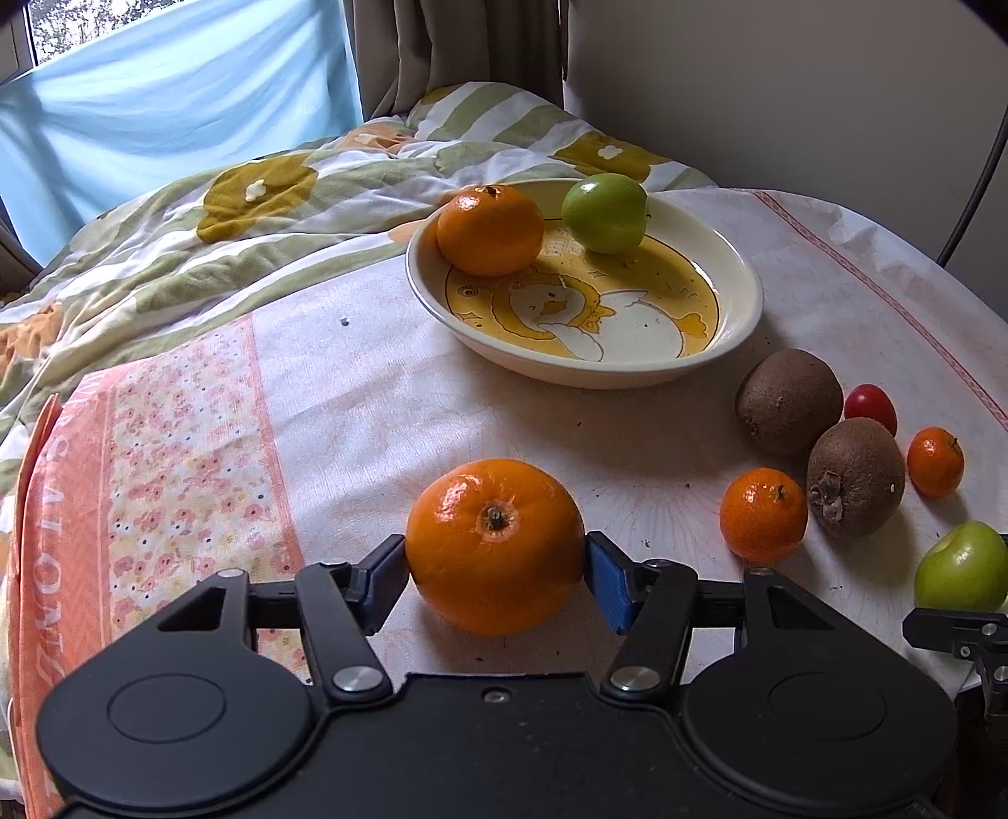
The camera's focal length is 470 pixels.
> How wide do my fingers need to spread to hold the large orange at (495, 535), in centimeters? Digits only.
5.3
> What's the distance between the large orange at (495, 535) and the green apple at (603, 211), in centimeters? Digits only.
21.3
> Which is closer to the camera if you compare the large orange at (495, 535) and the cherry tomato at (866, 402)?
large orange
